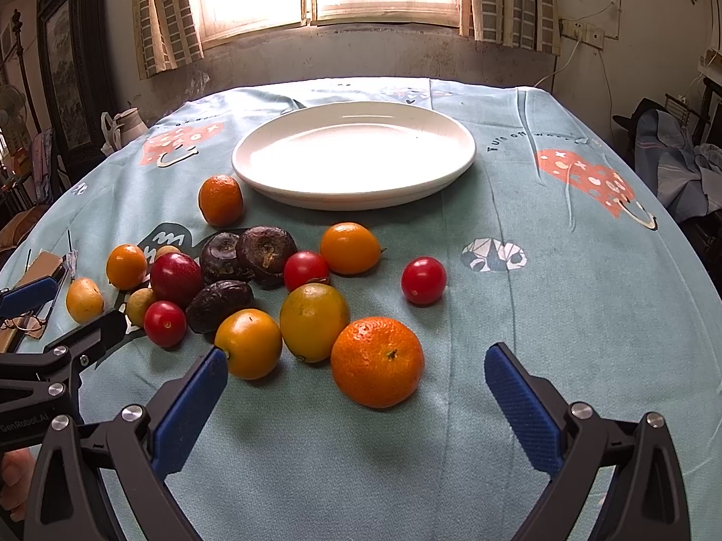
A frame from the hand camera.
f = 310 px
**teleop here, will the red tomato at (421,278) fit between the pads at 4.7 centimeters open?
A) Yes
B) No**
A)

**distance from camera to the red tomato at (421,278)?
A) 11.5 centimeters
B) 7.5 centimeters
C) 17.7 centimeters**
C)

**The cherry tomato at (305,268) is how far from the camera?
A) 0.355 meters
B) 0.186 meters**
B)

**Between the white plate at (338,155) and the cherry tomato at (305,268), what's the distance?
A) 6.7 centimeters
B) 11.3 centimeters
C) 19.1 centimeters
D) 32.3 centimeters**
C)

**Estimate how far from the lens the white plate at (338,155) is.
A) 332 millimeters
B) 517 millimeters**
A)

